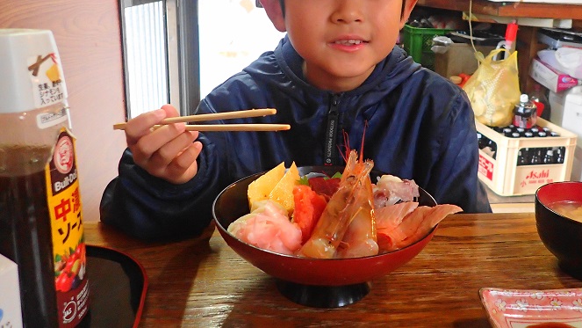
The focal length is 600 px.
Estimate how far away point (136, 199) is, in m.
0.629
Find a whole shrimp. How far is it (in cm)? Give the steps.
Location: (339, 210)
Edges: (315, 257), (366, 160)
Apparent span = sqrt((366 - 315)^2 + (257 - 160)^2) = 110 px
Actual span ≈ 9.2 cm
Distance = focal length * actual span / apparent span = 600 * 9.2 / 110 = 50.2 cm
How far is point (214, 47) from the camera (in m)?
2.098
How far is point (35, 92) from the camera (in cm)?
39.5
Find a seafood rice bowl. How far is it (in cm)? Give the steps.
Location: (307, 266)
Edges: (218, 229), (397, 268)
Apparent span = sqrt((397 - 218)^2 + (268 - 229)^2) = 183 px
Actual span ≈ 14.3 cm
Distance = focal length * actual span / apparent span = 600 * 14.3 / 183 = 46.9 cm
